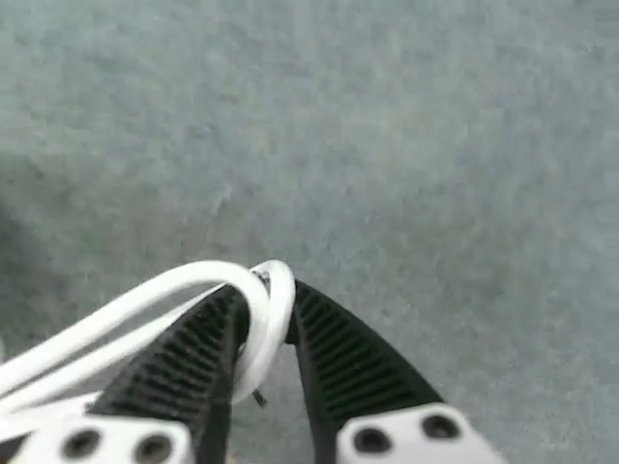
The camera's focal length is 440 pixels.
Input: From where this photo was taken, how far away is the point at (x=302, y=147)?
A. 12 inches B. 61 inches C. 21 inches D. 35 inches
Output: A. 12 inches
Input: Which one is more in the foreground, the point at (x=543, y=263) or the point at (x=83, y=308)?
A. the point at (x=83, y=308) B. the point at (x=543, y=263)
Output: A. the point at (x=83, y=308)
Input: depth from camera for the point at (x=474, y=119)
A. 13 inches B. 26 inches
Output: A. 13 inches
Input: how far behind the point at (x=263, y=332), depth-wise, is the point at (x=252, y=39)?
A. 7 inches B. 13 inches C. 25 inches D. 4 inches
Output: A. 7 inches
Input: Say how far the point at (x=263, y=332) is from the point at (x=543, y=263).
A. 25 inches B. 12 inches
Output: B. 12 inches
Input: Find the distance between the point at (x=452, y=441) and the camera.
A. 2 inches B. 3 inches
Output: B. 3 inches
